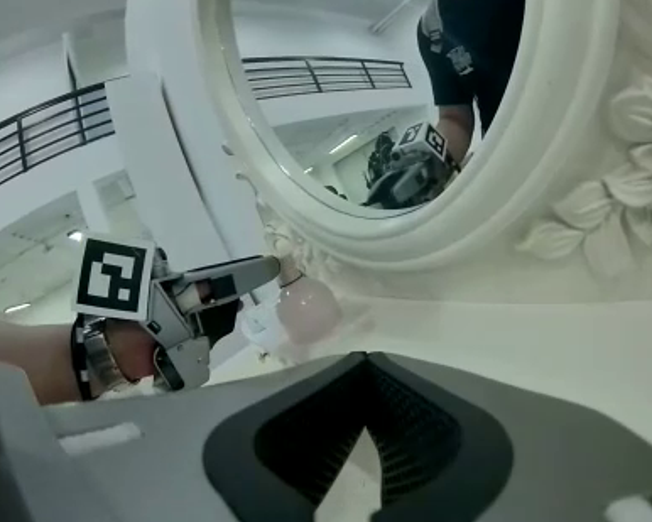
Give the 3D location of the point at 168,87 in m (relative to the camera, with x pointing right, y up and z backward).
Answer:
(-0.717, 0.716, -0.907)

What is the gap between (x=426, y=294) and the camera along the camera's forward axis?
24.7 cm

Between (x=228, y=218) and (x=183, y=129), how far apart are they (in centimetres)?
45.4

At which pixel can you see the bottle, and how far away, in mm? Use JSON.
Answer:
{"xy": [311, 309], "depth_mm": 307}

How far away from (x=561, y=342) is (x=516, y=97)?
15.8cm

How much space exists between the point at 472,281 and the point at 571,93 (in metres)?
0.158

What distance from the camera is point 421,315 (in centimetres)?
24.1

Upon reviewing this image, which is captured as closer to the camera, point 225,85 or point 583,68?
point 583,68

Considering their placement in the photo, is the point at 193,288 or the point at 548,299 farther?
the point at 193,288

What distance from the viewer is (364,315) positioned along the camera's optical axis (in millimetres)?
306

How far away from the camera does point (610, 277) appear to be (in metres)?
0.104

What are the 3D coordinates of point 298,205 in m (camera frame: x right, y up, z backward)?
(-0.040, 0.076, -0.350)

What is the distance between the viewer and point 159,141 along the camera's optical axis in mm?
961

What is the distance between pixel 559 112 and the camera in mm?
85

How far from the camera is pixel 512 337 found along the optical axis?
0.153 m

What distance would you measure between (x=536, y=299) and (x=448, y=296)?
82mm

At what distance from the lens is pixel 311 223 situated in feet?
1.088

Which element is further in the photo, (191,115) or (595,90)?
(191,115)
